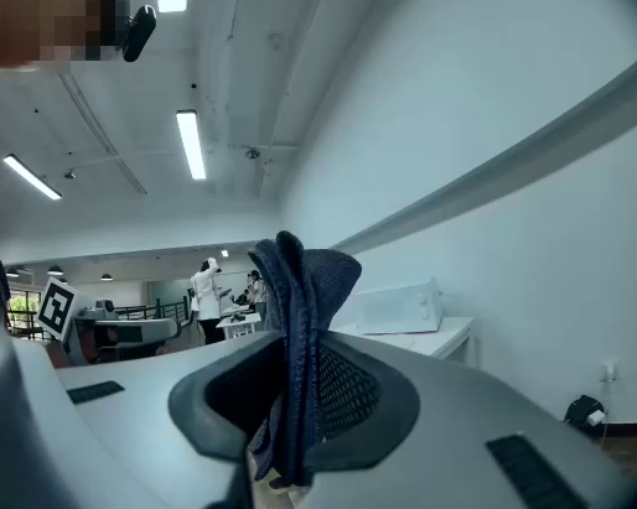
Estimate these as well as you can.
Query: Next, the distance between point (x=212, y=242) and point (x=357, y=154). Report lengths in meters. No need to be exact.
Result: 3.3
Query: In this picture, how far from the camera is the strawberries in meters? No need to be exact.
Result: Not in view
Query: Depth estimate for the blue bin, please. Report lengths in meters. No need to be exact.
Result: Not found
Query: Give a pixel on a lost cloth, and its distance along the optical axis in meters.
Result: (x=304, y=285), 0.1 m
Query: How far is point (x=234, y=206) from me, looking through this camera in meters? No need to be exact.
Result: 3.7
